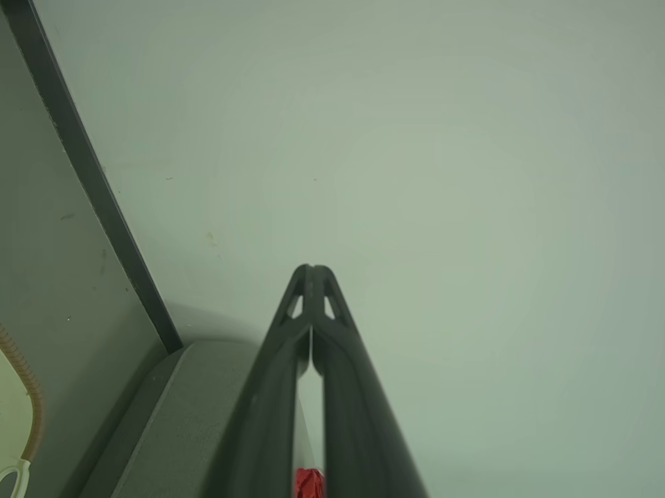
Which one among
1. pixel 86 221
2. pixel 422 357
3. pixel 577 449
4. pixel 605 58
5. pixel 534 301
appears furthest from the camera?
pixel 577 449

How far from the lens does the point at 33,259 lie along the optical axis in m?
0.47

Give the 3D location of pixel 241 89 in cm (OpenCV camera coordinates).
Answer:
(-13.3, -23.6, 49.3)

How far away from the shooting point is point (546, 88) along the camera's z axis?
479 millimetres

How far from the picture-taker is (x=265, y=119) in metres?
0.52

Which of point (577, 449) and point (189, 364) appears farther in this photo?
point (577, 449)

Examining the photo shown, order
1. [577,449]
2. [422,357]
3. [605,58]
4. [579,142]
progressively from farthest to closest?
[577,449] > [422,357] > [579,142] > [605,58]

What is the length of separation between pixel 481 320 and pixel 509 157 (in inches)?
13.53

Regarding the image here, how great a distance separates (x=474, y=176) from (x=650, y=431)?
36.27 inches

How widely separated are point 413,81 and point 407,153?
10.1cm

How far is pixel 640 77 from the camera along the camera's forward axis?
46.0cm

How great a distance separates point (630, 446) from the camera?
0.91 metres

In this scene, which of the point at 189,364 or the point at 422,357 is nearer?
the point at 189,364

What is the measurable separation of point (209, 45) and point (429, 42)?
302 millimetres

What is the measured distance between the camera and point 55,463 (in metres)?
0.48

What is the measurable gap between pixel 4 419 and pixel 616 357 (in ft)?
3.47

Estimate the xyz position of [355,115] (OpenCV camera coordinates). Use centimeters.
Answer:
(3.6, -20.0, 51.1)

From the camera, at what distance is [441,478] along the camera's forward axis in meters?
1.08

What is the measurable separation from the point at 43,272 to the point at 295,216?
1.375ft

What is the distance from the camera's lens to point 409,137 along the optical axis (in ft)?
1.72

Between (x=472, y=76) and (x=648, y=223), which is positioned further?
(x=648, y=223)

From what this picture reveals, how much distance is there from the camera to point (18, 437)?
31.3 cm

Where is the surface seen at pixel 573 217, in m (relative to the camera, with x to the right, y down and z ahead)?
(0.403, -0.052, 0.574)
